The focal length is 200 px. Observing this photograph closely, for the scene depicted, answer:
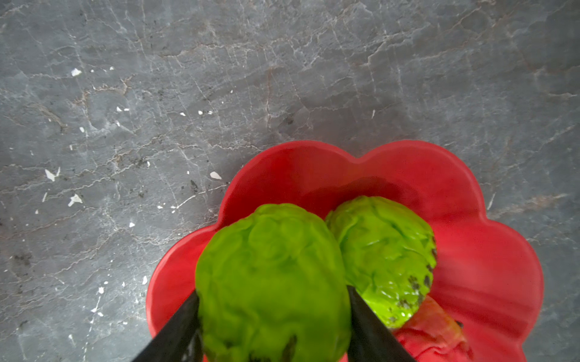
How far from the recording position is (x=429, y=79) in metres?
0.163

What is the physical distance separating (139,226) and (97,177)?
0.158 ft

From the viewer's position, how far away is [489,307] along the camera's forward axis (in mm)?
144

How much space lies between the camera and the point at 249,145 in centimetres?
16.2

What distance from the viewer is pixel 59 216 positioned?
162 mm

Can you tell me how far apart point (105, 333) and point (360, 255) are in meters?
0.220

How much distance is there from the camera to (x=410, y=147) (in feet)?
0.379

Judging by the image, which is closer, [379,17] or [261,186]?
[261,186]

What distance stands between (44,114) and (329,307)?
9.03 inches

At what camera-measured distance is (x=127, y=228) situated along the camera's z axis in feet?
0.542

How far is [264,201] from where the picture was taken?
128 millimetres

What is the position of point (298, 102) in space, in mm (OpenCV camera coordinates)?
(16, -58, 161)

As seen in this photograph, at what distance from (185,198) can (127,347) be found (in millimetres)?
136

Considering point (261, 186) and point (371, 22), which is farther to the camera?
point (371, 22)

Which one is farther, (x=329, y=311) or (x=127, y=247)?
(x=127, y=247)

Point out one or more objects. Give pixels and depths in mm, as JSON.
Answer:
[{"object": "bumpy green toy ball", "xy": [383, 250], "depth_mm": 109}]

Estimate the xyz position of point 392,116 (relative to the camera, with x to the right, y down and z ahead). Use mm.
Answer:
(94, -49, 165)

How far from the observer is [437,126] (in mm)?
168
